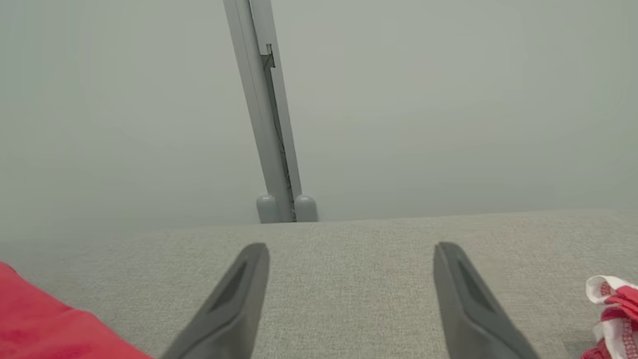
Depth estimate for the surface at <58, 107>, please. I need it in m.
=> 0.748 m.
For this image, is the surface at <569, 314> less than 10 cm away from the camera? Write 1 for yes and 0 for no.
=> 0
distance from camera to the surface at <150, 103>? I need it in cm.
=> 72.5 cm.
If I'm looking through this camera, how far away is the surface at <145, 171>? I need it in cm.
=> 78.8 cm.
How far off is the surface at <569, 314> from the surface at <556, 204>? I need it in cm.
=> 48.9 cm.
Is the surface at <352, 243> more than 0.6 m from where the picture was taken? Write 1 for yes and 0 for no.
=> 0
